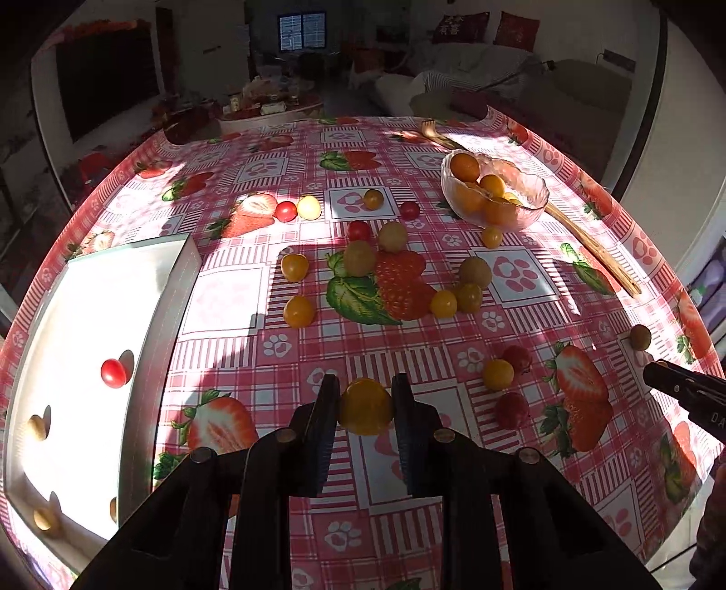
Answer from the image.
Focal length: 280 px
Query: Let me know the depth of the spot at pixel column 209, row 422. Use inches. Digits only.
Result: 5.7
Query: is the spot at pixel column 281, row 454 further away than 1 inch from cam
Result: yes
Query: Which of these is closer to the viewer: the spot at pixel column 496, row 426 or the spot at pixel column 295, row 518?
Result: spot at pixel column 295, row 518
Query: Is the spot at pixel column 257, row 267 nearer the camera than the spot at pixel column 399, row 359 is?
Result: no
Query: For this image, determine the depth of the spot at pixel column 577, row 329. Use inches. Digits only.
Result: 7.6
